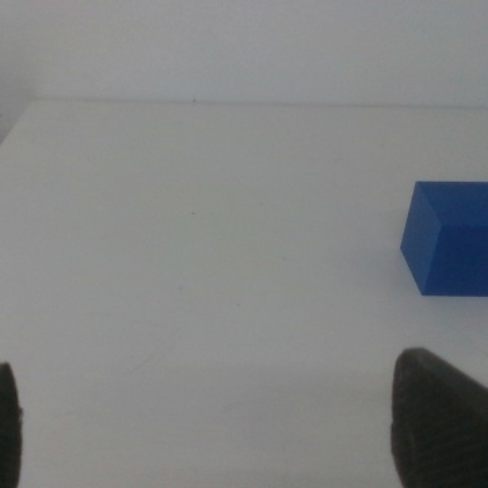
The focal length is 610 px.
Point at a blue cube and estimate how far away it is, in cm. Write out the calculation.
Position in the image: (466, 224)
Opposite edges: (464, 294), (467, 182)
Span in the image = sqrt((467 - 464)^2 + (294 - 182)^2) = 112 px
True span ≈ 6.7 cm
Depth = focal length * true span / span in the image = 610 * 6.7 / 112 = 36.5 cm
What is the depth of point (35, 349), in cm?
32.8
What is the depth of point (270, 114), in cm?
60.0
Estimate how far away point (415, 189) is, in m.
0.374
